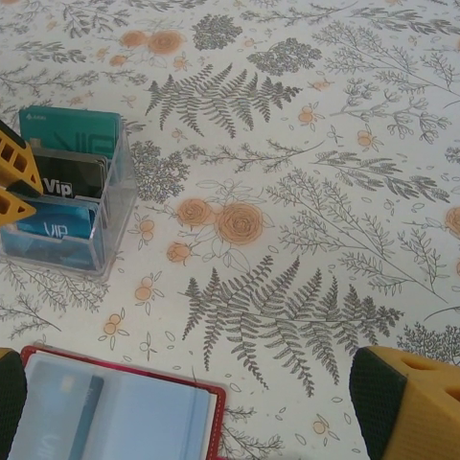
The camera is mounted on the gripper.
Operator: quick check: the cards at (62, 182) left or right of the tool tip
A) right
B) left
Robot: B
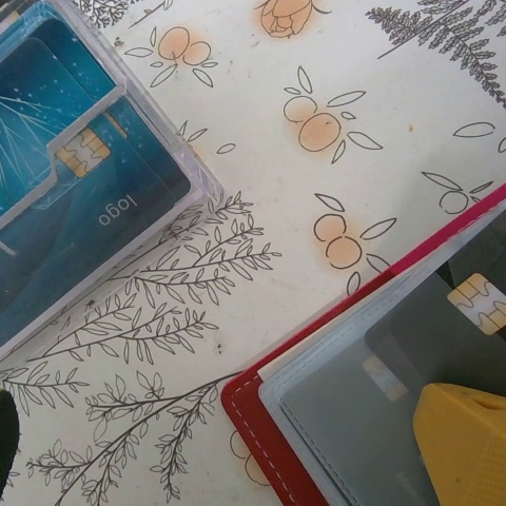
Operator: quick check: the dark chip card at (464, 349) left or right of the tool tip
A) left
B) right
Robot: B
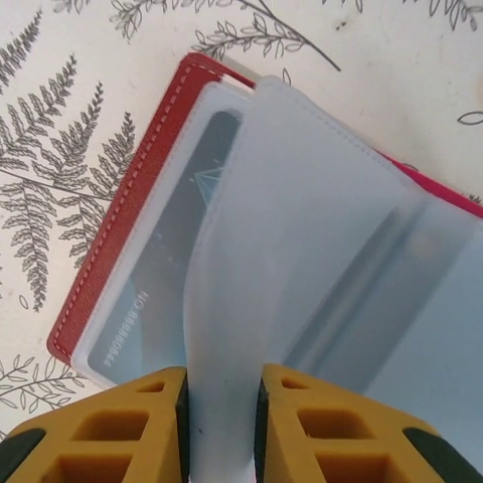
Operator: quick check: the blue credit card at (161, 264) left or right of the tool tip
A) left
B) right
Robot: A
